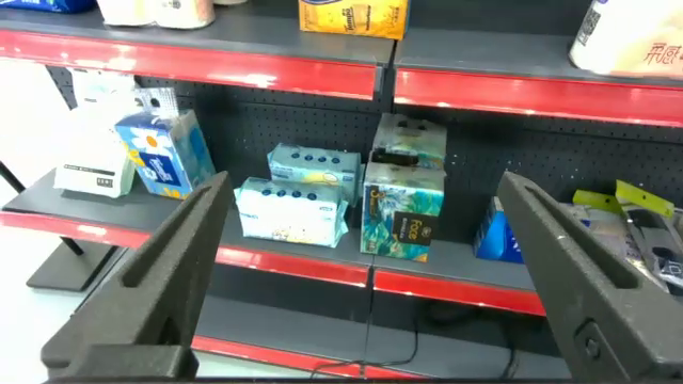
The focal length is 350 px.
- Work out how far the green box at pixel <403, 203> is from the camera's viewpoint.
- The depth is 600 mm.
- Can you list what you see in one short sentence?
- I see shelves holding tissue packs, boxes and bags, a cable on the lower shelf, and two dark gripper fingers in front.
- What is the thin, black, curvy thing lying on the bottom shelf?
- A cable
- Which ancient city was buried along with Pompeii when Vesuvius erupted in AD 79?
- Herculaneum
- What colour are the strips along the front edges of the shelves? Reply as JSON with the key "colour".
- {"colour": "red"}
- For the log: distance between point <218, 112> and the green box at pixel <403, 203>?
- About 551 mm apart.
